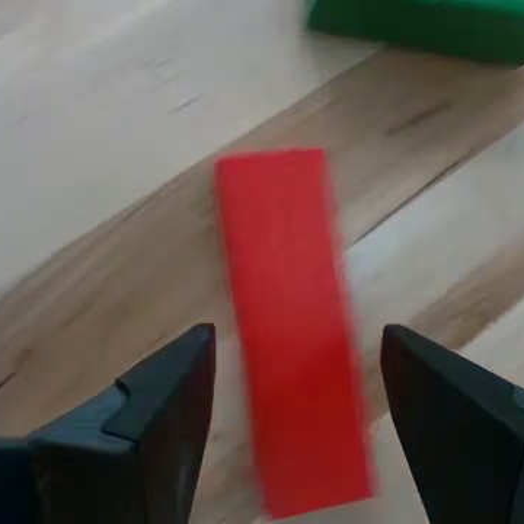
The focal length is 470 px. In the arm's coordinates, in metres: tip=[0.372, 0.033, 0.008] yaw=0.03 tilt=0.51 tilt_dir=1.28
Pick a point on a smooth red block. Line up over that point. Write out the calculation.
Smooth red block: at (290, 328)
Spot straight below the gripper: (300, 347)
Gap right in the picture ≈ -0.003 m
Gap up in the picture ≈ 0.005 m
Picture right, in the arm's axes = (cos(yaw), sin(yaw)) = (cos(0.03), sin(0.03)) = (1.000, 0.030)
Picture up, in the arm's axes = (-sin(yaw), cos(yaw)) = (-0.030, 1.000)
Move = gap right × picture right + gap up × picture up = -0.003 × (1.000, 0.030) + 0.005 × (-0.030, 1.000) = (-0.003, 0.005) m
Target = tip + move = (0.372, 0.033) + (-0.003, 0.005) = (0.369, 0.038) m
Length of the move = √((-0.003)² + 0.005²) = 0.006 m
Already lined up (within 0.02 m)? 0.006 < 0.02, so yes
